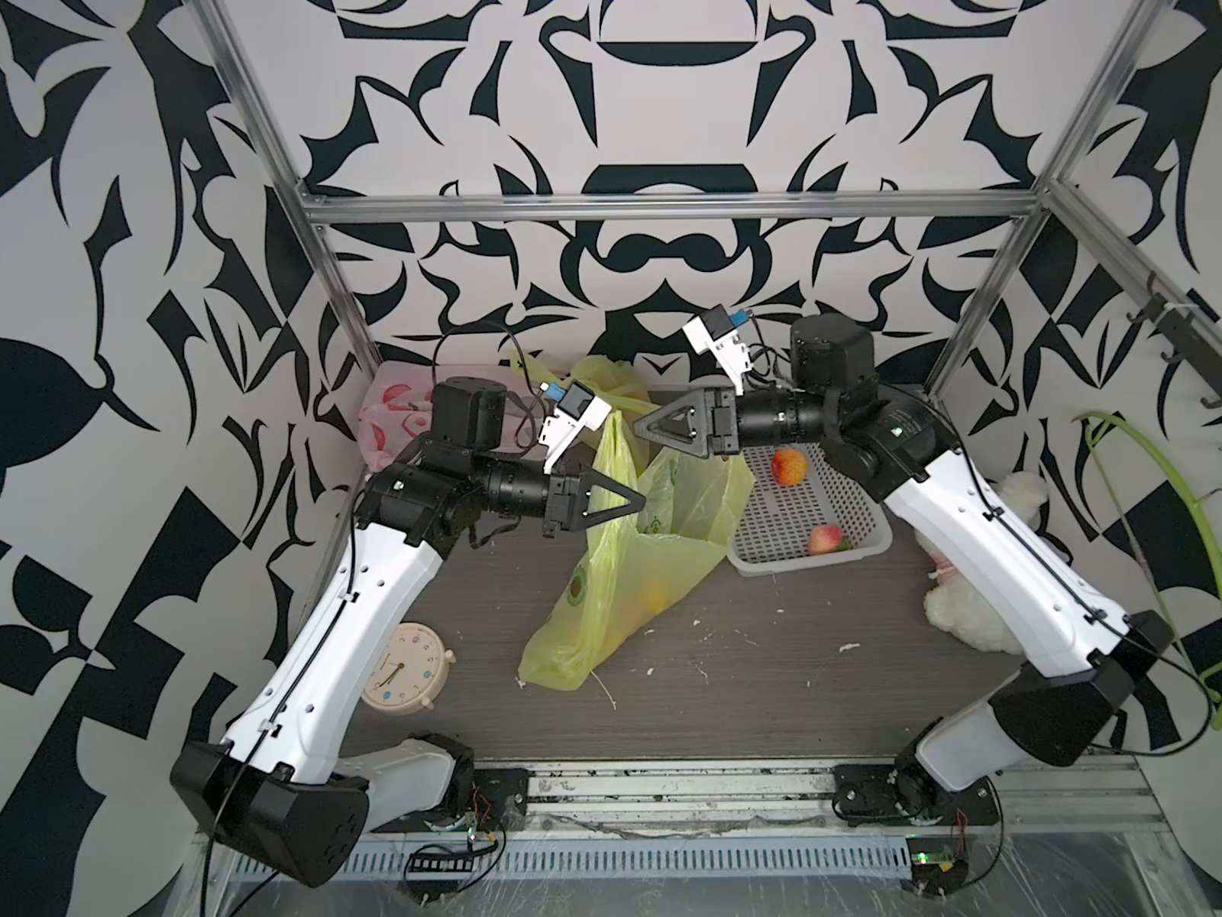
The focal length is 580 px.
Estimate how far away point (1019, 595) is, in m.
0.437
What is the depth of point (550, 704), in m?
0.828
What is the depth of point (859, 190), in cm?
95.4
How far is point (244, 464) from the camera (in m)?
0.845
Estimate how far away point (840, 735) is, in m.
0.805
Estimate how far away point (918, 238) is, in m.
1.015
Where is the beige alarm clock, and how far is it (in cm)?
(411, 672), 83.2 cm
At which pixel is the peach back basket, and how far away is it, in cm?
(824, 540), 92.9 cm
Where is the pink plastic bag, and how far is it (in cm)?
(389, 420), 110.5 cm
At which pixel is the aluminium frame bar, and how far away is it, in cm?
(315, 206), 92.6 cm
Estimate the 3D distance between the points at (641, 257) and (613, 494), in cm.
60.3
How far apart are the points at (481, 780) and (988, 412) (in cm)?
106.9
